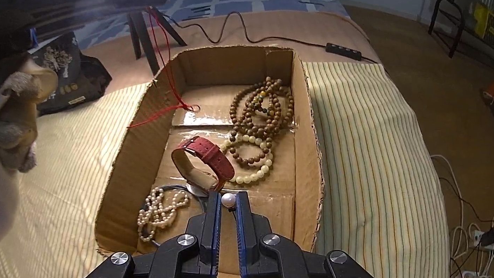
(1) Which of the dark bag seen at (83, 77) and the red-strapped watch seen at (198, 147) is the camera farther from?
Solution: the dark bag
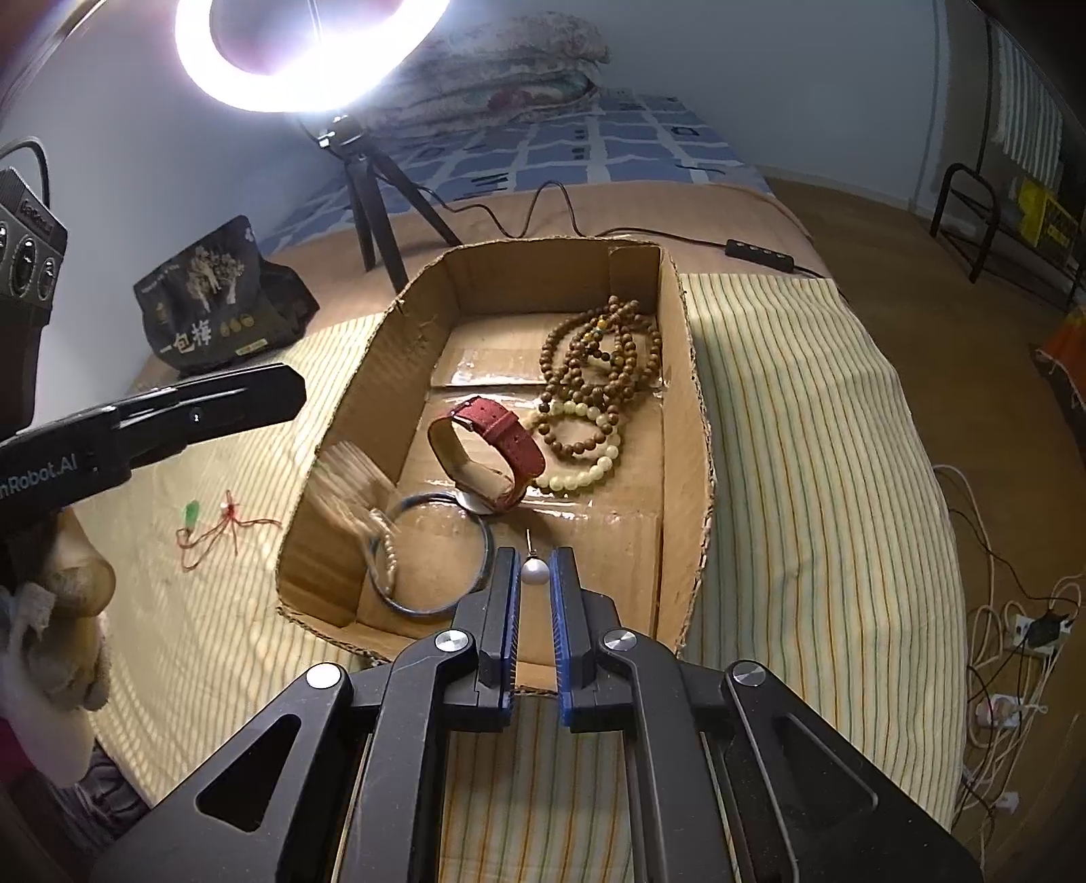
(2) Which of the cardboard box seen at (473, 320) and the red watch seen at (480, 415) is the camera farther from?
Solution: the cardboard box
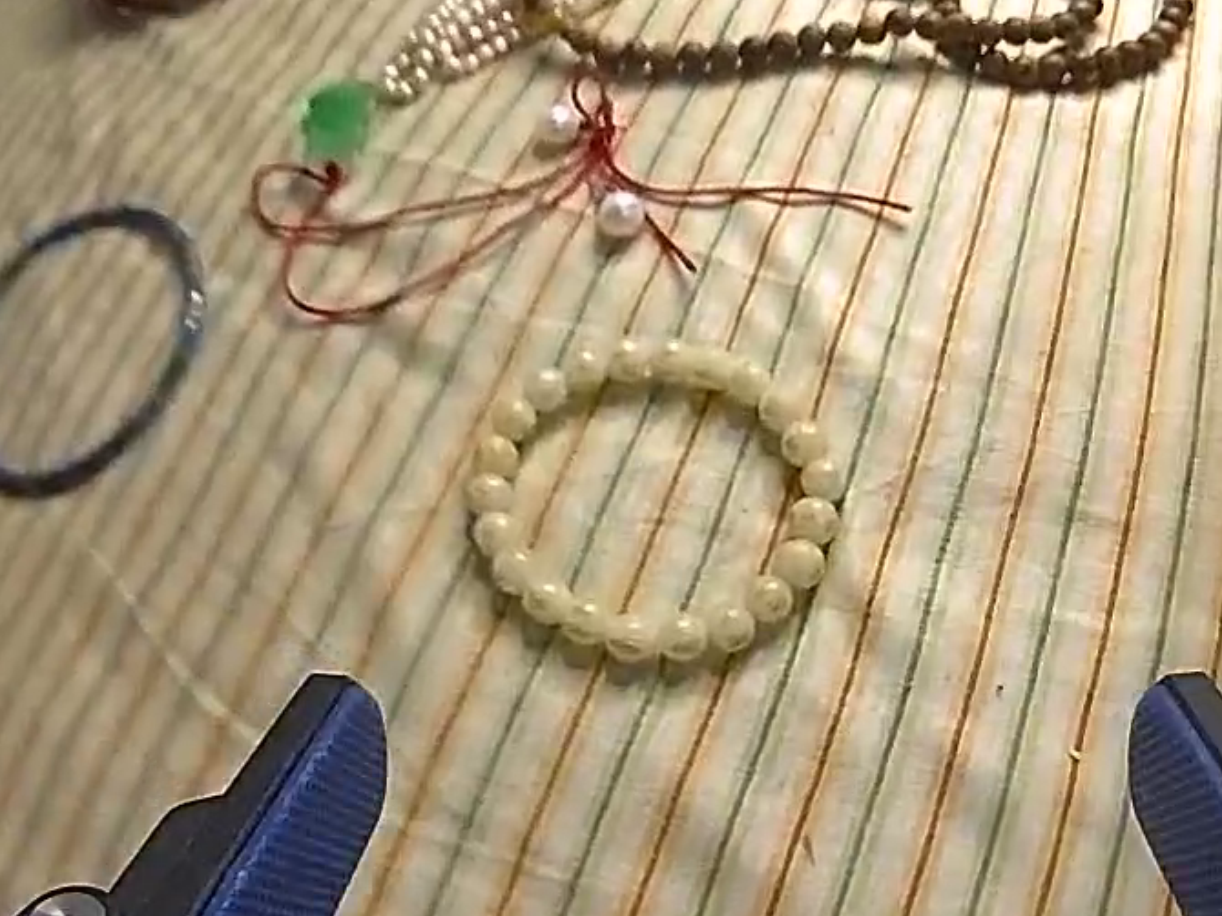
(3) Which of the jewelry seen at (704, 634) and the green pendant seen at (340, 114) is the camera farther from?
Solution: the green pendant
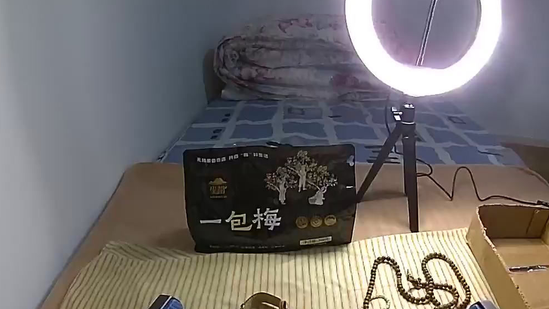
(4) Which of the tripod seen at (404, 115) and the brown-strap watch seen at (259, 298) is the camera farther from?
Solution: the tripod
